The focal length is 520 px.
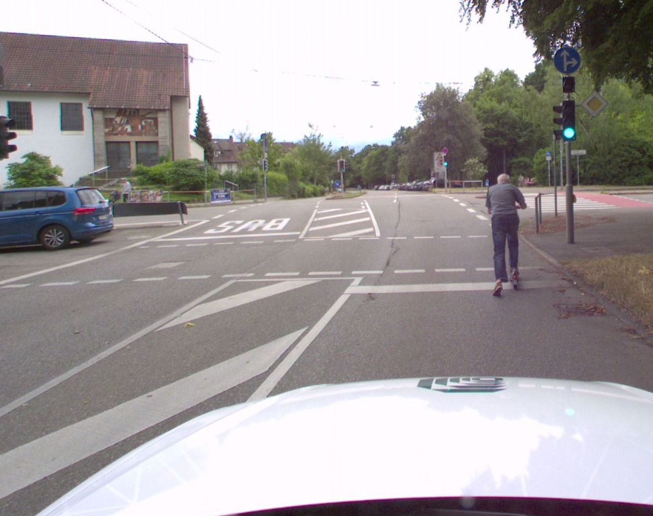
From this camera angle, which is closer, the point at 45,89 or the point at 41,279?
the point at 41,279

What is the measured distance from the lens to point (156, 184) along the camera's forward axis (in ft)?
133

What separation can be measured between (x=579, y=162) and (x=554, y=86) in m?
8.30

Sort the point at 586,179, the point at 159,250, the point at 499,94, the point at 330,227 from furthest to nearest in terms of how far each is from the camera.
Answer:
the point at 499,94 → the point at 586,179 → the point at 330,227 → the point at 159,250

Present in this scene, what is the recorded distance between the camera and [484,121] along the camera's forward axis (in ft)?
187

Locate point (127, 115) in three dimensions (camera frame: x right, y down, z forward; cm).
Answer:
(-1519, -1145, 4559)

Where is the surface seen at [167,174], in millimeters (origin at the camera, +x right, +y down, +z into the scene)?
(-10058, -5715, 38282)

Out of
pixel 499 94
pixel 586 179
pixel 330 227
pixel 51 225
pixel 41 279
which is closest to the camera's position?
pixel 41 279

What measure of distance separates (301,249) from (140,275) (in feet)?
11.2

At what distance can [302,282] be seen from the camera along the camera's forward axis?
8.32 metres

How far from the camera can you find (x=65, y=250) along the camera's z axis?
1528 cm

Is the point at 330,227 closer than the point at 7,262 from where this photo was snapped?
No

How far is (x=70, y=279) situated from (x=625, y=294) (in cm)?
890

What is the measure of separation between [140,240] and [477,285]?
11458mm

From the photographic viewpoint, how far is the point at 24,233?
15338 millimetres

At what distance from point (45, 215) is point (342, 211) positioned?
10924 mm

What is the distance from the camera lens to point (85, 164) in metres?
47.1

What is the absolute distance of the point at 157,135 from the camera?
4555 centimetres

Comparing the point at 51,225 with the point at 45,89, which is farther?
the point at 45,89

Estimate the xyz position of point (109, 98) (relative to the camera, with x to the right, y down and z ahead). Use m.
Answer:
(-16.46, -12.64, 45.32)

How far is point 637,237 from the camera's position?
10.4m

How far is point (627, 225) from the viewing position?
12.8m

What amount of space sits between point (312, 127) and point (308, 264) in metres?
54.8
